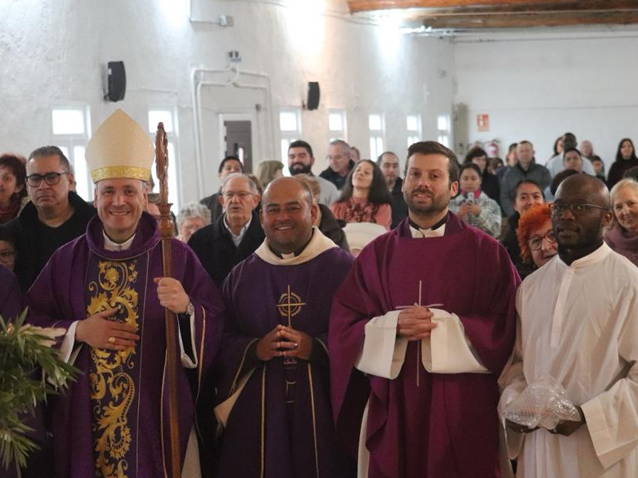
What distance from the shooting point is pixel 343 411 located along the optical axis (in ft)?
14.6

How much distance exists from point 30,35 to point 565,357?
257 inches

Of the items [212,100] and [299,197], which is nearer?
[299,197]

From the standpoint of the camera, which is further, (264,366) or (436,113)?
(436,113)

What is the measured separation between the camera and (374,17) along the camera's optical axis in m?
18.1

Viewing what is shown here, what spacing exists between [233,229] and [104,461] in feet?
6.22

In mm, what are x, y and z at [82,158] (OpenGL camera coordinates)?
(-2200, 751, -10259)

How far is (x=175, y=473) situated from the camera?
425 cm

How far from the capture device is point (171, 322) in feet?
13.7

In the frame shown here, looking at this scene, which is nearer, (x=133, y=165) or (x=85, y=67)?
(x=133, y=165)

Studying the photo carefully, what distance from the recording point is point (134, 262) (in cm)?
451

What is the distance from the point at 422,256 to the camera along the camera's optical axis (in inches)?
171

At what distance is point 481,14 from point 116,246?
15949mm

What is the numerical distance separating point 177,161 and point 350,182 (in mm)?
3911

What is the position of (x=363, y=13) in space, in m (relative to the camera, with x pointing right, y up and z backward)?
(0.71, 3.59, -17.59)

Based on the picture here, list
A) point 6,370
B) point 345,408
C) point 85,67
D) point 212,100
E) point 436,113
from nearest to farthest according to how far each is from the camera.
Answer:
point 6,370 → point 345,408 → point 85,67 → point 212,100 → point 436,113

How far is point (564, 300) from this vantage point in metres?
3.90

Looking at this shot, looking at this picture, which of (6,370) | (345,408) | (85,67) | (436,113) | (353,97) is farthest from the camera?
(436,113)

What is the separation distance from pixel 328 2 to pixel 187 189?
5.17 m

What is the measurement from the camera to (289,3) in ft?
48.2

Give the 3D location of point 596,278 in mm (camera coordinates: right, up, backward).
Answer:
(980, -141, -3893)

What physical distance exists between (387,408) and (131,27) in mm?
7397

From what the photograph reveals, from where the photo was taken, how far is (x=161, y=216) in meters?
4.19
